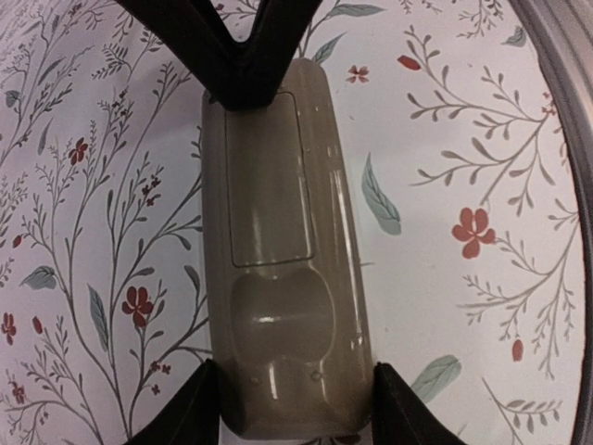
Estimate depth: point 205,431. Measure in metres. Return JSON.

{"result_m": 0.076}

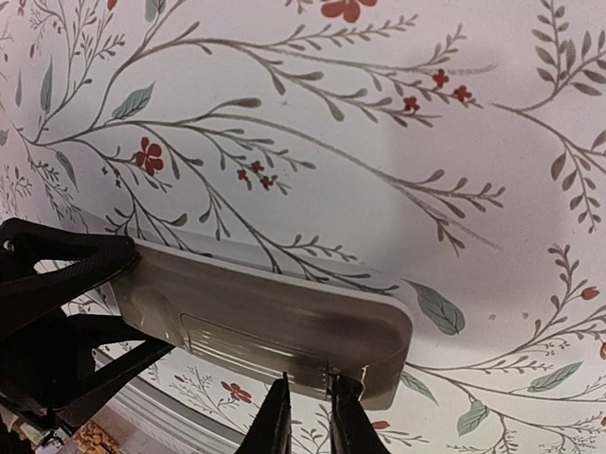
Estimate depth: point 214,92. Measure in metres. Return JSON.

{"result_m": 0.091}

